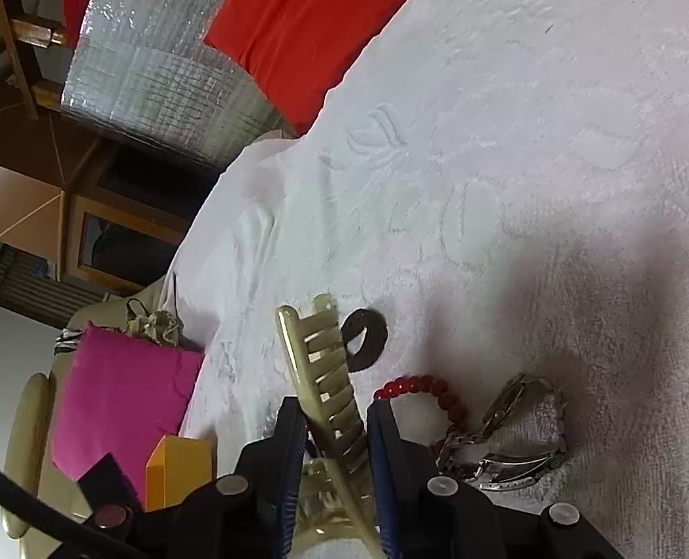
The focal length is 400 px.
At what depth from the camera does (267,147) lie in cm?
70.0

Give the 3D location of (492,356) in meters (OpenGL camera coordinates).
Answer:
(0.070, -0.036, -0.179)

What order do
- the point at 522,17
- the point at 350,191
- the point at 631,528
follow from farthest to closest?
the point at 350,191 → the point at 522,17 → the point at 631,528

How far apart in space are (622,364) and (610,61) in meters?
0.161

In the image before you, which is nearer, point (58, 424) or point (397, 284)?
point (397, 284)

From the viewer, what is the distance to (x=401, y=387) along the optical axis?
216 millimetres

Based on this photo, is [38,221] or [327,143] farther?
[38,221]

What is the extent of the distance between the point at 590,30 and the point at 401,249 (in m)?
0.196

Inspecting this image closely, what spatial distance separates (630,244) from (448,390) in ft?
0.371

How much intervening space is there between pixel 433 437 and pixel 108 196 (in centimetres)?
107.6

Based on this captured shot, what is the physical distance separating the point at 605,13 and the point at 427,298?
0.217 metres

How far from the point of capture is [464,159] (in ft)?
0.797

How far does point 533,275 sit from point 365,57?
0.453 metres

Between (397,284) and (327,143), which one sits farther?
(327,143)

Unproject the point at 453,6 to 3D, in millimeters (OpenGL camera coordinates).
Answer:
(113, 281, -332)

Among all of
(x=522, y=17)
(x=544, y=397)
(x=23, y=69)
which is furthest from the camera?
(x=23, y=69)

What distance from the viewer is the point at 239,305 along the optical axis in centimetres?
57.8

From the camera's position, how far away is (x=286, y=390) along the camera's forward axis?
34.3 centimetres

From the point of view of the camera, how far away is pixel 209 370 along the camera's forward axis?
60.3 centimetres

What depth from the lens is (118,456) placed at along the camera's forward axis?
650 mm

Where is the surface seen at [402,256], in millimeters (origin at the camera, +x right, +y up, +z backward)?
(38, 15, -262)

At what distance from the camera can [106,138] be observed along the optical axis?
994mm

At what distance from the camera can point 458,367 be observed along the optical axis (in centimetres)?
19.3
